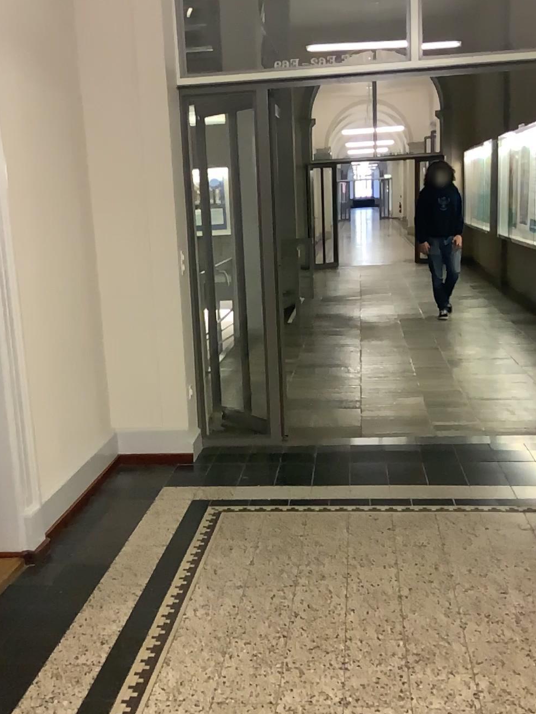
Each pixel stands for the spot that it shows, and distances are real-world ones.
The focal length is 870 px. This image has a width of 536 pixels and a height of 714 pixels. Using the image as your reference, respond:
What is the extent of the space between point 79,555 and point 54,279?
139 cm

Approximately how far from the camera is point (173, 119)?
4.85 m

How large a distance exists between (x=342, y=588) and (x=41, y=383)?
1702 millimetres

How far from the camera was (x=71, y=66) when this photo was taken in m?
4.67

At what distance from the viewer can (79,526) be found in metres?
4.11

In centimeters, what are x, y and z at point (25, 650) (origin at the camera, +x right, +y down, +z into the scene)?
(-83, 101, 297)

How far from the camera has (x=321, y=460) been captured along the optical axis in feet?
16.0

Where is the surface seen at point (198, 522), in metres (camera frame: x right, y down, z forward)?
(-0.33, 0.78, 4.11)

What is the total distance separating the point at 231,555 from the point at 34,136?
212cm

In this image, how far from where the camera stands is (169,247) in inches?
194

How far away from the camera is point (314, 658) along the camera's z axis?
9.42 ft

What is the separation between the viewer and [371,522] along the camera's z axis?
4047mm

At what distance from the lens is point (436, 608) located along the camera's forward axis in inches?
125

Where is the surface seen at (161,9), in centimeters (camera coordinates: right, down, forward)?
(-57, -186, 469)

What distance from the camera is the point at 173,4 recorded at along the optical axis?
4765 millimetres
